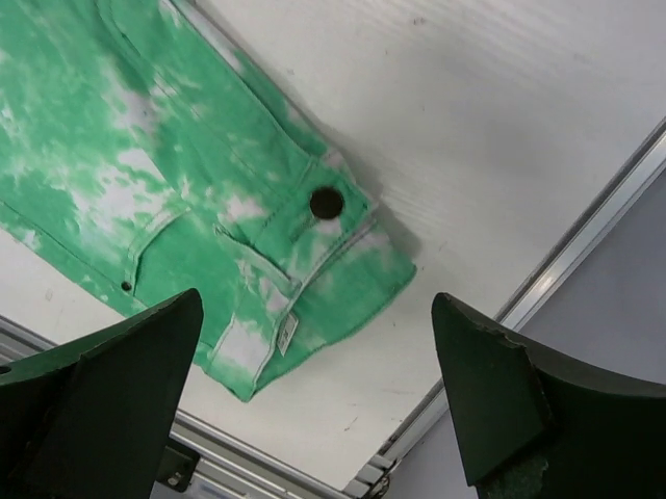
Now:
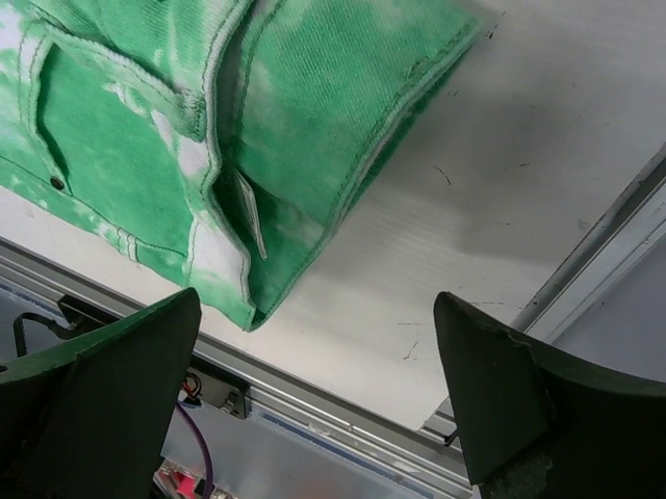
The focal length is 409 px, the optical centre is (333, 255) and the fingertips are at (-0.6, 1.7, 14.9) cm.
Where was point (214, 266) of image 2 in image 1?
[235, 355]
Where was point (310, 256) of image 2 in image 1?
[308, 355]
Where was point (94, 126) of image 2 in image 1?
[181, 260]
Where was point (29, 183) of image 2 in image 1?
[99, 282]
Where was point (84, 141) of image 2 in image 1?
[170, 267]
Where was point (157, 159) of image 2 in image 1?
[217, 285]
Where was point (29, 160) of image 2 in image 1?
[110, 269]
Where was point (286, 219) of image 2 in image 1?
[300, 334]
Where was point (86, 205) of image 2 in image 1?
[144, 304]
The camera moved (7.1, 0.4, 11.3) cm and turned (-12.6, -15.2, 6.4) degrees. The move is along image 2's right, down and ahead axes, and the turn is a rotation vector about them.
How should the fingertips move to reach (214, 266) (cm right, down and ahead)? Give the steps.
Match in image 1: (235, 355)
Lens distortion: small
With the camera's turn undone = (235, 355) rotated by (12.6, 15.2, -6.4) degrees = (353, 265)
Disparity in x = 353 - 214 = 139 px
Pixels from centre = 353 - 333 = 20 px
Depth = (focal length × move right - pixels from centre × move ahead) / disparity = (409 × 7.1 - 20 × 11.3) / 139 = (2903.9 - 226) / 139 = 2677.9 / 139 = 19.3 cm
Right of the camera = (x - centre x) × depth / focal length = (214 - 333) × 19.3 / 409 = -5.6 cm
Down from the camera = (y - centre y) × depth / focal length = (266 - 255) × 19.3 / 409 = 0.5 cm
From the fingertips = (right, down, depth) - fingertips = (-5.6, 0.5, 19.3) - (-0.6, 1.7, 14.9) = (-5.0, -1.2, 4.4) cm
Is that point where the fingertips would close? no
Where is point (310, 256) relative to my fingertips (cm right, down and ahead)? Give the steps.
Match in image 1: (308, 355)
Lens distortion: small
With the camera's turn undone = (308, 355) rotated by (12.6, 15.2, -6.4) degrees = (423, 260)
Disparity in x = 423 - 310 = 113 px
Pixels from centre = 423 - 333 = 90 px
Depth = (focal length × move right - pixels from centre × move ahead) / disparity = (409 × 7.1 - 90 × 11.3) / 113 = (2903.9 - 1017) / 113 = 1886.9 / 113 = 16.7 cm
Right of the camera = (x - centre x) × depth / focal length = (310 - 333) × 16.7 / 409 = -0.9 cm
Down from the camera = (y - centre y) × depth / focal length = (256 - 255) × 16.7 / 409 = 0.0 cm
From the fingertips = (right, down, depth) - fingertips = (-0.9, 0.0, 16.7) - (-0.6, 1.7, 14.9) = (-0.3, -1.7, 1.8) cm
Is that point where the fingertips would close? no
